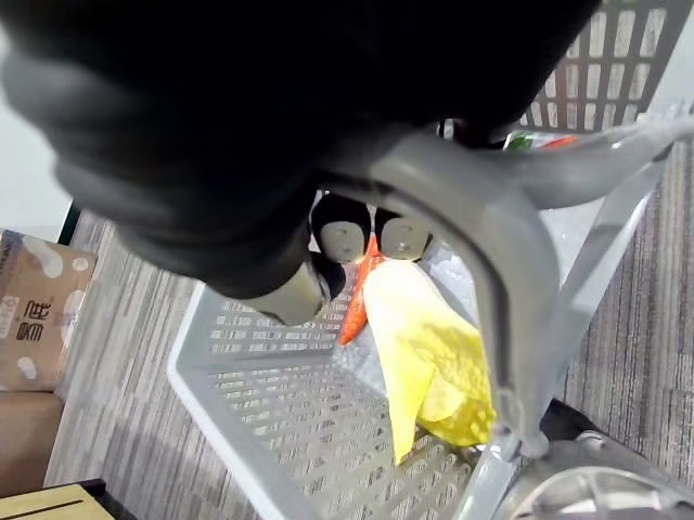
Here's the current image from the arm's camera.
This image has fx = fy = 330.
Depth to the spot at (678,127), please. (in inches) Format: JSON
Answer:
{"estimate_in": 3.5}
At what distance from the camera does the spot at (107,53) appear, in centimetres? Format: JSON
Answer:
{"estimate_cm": 3.8}
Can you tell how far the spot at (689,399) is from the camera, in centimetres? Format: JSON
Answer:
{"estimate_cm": 40.9}
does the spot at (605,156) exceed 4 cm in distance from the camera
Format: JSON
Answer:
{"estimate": true}
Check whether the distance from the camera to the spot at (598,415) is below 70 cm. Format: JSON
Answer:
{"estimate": true}
